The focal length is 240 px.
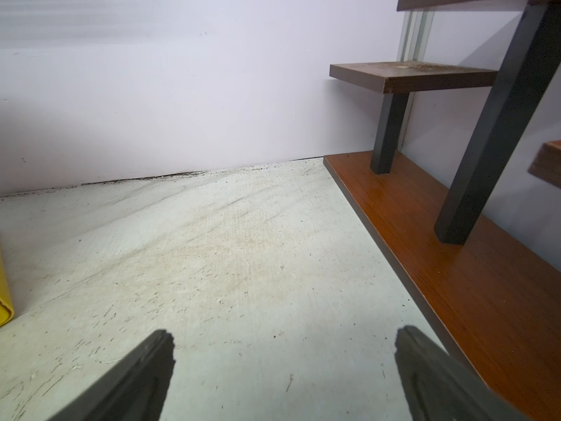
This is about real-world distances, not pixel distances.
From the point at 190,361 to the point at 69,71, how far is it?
1.332ft

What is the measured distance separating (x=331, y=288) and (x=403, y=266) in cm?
7.9

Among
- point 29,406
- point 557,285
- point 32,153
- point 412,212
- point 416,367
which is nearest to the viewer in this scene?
point 416,367

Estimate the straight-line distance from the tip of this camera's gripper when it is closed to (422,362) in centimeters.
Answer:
5.0

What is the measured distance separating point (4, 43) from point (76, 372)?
0.41 m

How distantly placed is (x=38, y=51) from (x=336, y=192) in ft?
1.52

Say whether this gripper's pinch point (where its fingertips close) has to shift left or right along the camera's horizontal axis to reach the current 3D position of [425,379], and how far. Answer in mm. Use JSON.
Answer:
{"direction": "right", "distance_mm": 48}

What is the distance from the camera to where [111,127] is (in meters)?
0.39

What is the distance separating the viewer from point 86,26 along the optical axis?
0.32 m

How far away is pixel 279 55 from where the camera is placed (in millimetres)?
374

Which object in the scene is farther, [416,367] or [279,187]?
[279,187]

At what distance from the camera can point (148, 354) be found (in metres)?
0.09

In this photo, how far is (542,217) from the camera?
248mm

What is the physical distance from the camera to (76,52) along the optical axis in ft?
1.08

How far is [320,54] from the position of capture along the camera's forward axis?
384mm

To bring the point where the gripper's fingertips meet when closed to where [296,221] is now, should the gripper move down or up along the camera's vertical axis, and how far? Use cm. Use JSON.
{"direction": "up", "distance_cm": 3.5}

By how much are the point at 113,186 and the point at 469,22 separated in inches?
23.37

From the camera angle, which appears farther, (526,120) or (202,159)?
(202,159)

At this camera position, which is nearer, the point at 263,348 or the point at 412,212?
the point at 263,348

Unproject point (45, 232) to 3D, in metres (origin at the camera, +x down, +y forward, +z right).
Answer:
(0.028, 0.331, -0.327)

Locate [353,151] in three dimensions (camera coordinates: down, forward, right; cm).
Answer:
(-11.6, 49.3, 15.3)

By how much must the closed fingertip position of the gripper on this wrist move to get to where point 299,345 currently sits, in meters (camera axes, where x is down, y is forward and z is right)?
(0.059, 0.109, 0.015)

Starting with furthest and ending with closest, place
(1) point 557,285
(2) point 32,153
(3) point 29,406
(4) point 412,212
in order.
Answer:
(2) point 32,153, (4) point 412,212, (1) point 557,285, (3) point 29,406

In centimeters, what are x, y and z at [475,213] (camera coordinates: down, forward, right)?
(0.2, 23.9, 19.8)

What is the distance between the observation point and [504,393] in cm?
16.1

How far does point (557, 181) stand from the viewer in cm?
11.0

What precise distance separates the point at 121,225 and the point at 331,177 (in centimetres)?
33.9
